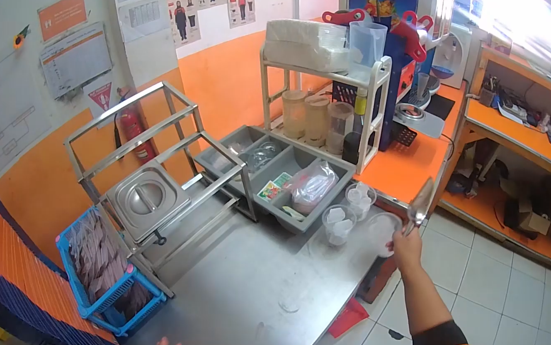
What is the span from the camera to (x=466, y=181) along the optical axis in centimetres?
142.3

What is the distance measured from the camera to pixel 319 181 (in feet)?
2.429

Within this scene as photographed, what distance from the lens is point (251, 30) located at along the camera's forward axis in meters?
1.922

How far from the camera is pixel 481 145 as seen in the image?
1473 millimetres

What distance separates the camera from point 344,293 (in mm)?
581

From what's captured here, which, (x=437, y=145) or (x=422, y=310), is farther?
(x=437, y=145)

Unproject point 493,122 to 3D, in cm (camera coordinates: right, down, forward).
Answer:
(112.0, -25.1, 94.1)

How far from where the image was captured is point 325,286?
60.0cm

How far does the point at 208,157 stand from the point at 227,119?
1.583 meters

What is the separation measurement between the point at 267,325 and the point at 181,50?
5.390 ft

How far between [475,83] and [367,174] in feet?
3.536

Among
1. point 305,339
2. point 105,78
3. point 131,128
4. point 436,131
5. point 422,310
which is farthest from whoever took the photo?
point 131,128

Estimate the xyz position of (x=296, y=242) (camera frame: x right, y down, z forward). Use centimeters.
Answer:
(5.8, 19.9, 71.0)

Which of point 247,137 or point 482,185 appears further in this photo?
point 482,185

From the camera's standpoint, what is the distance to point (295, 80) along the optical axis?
2682 millimetres

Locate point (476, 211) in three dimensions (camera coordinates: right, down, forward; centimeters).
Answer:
(139.1, 29.1, 136.1)

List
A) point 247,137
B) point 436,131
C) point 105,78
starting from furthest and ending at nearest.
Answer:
point 105,78, point 247,137, point 436,131

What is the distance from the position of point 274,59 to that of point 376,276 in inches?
39.97

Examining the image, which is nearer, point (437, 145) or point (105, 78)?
point (437, 145)

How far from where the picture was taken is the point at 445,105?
1164 millimetres

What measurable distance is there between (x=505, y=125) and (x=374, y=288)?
114.5cm

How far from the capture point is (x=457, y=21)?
1.066 metres

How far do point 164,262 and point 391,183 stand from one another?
0.796m
